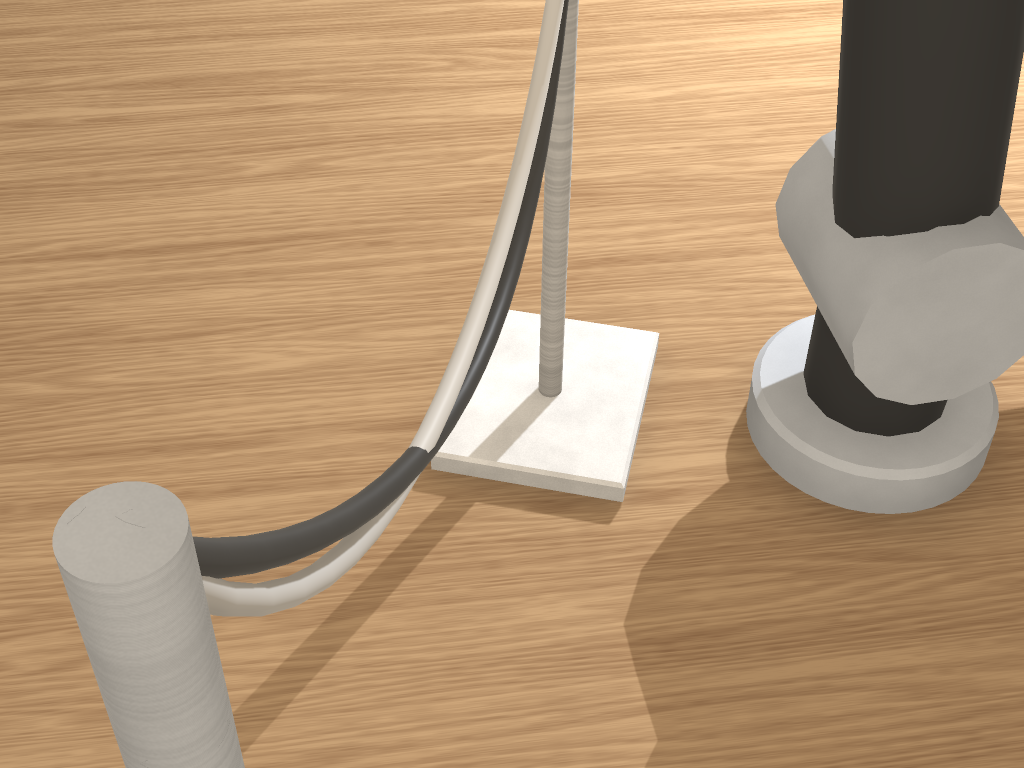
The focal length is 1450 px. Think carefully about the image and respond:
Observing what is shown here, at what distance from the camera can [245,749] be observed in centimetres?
67.7

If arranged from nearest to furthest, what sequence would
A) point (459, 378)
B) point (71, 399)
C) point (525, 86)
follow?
point (459, 378)
point (71, 399)
point (525, 86)

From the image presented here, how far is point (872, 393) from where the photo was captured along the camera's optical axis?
760 mm

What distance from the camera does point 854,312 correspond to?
0.695 metres

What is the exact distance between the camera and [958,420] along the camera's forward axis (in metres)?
0.787

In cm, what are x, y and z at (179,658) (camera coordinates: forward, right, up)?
(27.5, -6.3, -5.2)

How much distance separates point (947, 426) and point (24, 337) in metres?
0.545

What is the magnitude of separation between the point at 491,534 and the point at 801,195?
0.241 meters

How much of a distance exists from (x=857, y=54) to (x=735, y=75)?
1.541 feet

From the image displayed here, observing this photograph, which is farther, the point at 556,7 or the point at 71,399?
the point at 71,399

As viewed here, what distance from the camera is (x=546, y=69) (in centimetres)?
62.7

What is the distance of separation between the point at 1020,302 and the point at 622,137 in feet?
1.320

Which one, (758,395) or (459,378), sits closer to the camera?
(459,378)

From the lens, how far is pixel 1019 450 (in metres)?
0.820

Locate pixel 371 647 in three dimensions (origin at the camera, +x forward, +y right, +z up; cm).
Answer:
(71.9, -7.0, -13.1)

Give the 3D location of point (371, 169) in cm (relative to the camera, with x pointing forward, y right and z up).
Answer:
(101.0, -9.8, 15.0)

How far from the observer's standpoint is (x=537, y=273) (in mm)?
929

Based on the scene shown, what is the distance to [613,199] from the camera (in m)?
0.987

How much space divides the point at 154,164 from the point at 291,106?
0.115 m

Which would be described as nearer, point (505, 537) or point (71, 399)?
point (505, 537)

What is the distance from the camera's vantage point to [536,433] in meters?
0.806

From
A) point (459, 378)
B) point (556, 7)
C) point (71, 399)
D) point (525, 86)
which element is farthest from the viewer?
point (525, 86)

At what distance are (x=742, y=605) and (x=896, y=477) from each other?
10.8 centimetres
